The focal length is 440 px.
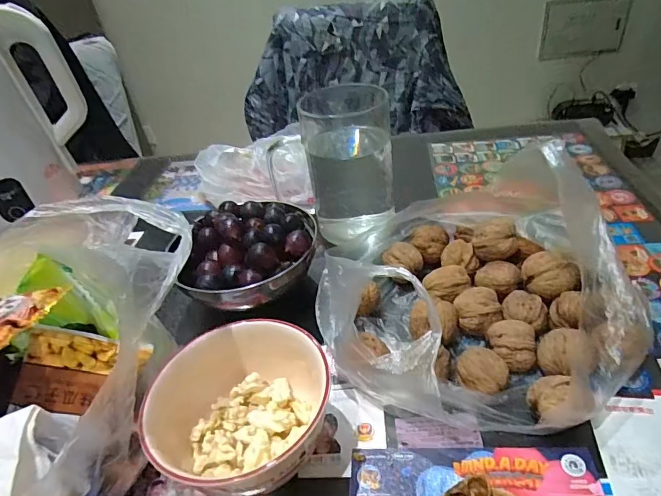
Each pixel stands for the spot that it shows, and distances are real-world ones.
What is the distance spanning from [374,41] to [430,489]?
1.058m

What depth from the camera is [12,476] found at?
0.745 ft

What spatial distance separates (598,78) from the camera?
6.081 feet

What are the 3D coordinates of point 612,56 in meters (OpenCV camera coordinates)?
(1.199, -0.814, 1.806)

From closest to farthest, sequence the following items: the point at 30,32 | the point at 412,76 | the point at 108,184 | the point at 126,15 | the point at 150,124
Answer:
1. the point at 30,32
2. the point at 108,184
3. the point at 412,76
4. the point at 126,15
5. the point at 150,124

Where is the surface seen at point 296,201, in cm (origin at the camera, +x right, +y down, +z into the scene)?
(-3.8, -5.4, 50.5)

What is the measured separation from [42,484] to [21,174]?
0.508 m

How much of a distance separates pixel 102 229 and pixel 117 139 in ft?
2.720

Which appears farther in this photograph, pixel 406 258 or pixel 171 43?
pixel 171 43

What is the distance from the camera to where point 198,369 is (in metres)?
0.314

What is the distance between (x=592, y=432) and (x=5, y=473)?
1.124 ft

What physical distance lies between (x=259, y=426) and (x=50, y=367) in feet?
0.441

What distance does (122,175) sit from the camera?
0.685 meters

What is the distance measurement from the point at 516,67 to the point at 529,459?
2050 millimetres

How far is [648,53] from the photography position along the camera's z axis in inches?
71.70

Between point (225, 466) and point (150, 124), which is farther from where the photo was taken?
point (150, 124)

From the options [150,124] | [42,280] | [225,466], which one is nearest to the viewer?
[225,466]

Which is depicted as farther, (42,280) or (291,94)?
(291,94)

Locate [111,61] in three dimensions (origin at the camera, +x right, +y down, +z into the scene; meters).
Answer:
(-0.500, -0.427, 1.033)

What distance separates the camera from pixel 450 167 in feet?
1.957

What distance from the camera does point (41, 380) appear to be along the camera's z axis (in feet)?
0.899

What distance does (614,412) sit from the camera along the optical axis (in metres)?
0.294

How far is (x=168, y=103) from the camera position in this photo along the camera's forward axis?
1.936 meters
